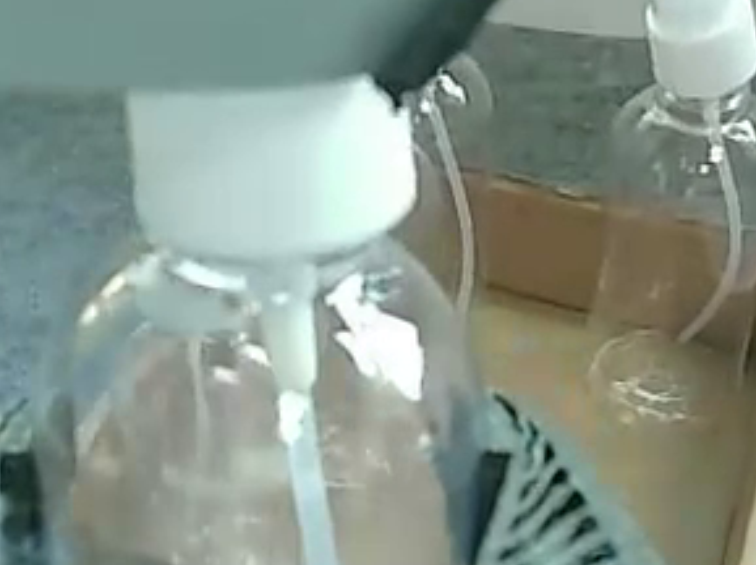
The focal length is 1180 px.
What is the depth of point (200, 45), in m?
0.069
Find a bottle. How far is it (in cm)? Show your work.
Position in the image: (257, 425)
Opposite edges: (37, 448), (480, 448)
Apparent size = 480 − 37 = 443 px
Real size ≈ 4.0 cm
Distance = focal length × real size / apparent size = 1180 × 4.0 / 443 = 10.7 cm
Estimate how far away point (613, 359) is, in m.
0.328
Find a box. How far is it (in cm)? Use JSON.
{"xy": [707, 498], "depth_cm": 29.7}
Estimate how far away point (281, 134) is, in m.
0.087
